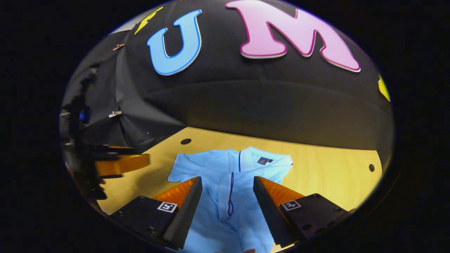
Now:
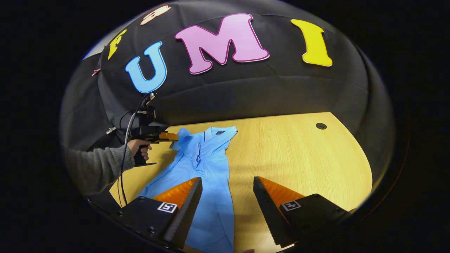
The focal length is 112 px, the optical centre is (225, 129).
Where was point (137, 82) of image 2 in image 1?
[157, 59]
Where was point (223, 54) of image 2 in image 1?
[308, 42]
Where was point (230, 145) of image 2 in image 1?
hidden
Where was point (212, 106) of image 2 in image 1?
[265, 116]
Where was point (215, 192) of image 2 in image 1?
out of view
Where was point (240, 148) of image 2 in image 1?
hidden
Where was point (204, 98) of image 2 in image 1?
[257, 100]
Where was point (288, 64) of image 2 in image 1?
out of view
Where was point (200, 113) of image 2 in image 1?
[241, 121]
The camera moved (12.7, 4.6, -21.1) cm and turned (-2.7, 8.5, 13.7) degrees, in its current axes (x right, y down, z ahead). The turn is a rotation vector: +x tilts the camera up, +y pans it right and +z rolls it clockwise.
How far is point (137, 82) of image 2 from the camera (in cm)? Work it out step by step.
In image 1: (157, 59)
Lens distortion: too large to triangulate
Depth ≈ 43.2 cm
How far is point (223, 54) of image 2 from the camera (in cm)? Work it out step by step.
In image 1: (308, 42)
Lens distortion: too large to triangulate
Depth ≈ 35.5 cm
